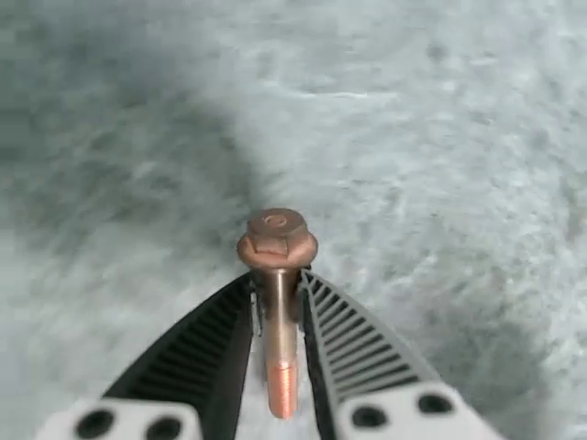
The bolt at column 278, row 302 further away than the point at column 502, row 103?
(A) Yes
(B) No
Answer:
(B) No
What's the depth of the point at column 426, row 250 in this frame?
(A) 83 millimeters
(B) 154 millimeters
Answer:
(B) 154 millimeters
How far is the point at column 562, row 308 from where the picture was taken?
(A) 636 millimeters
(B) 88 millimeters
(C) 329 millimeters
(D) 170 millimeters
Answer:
(D) 170 millimeters
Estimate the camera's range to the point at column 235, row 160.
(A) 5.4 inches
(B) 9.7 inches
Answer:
(A) 5.4 inches
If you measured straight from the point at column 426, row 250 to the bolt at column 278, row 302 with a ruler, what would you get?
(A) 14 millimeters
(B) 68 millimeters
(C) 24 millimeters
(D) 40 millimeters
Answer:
(B) 68 millimeters
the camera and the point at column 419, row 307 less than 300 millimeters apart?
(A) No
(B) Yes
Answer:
(B) Yes
